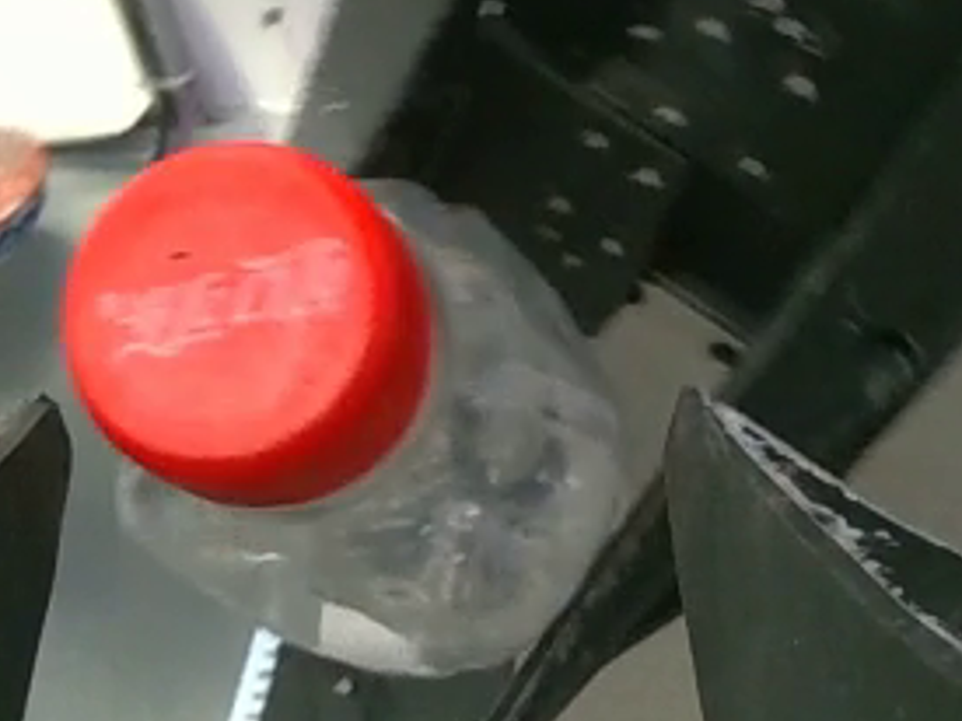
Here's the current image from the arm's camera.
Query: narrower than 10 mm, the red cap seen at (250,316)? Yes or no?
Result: No.
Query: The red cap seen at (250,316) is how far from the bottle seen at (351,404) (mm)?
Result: Roughly 11 mm.
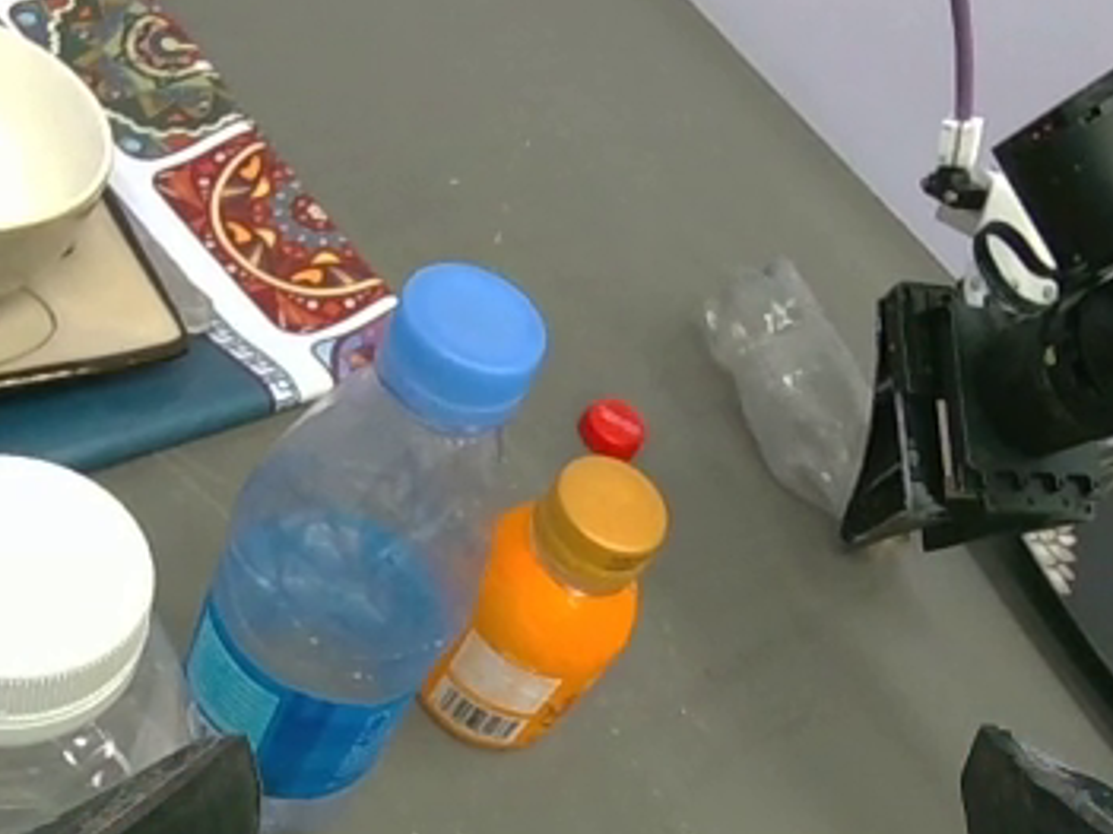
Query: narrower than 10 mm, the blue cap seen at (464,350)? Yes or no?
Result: No.
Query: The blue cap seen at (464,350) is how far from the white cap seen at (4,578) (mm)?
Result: Roughly 108 mm.
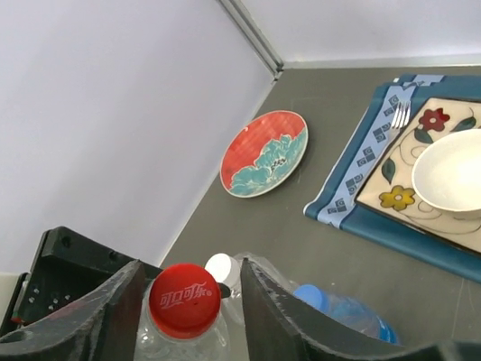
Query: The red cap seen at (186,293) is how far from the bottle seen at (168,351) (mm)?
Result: Roughly 56 mm.
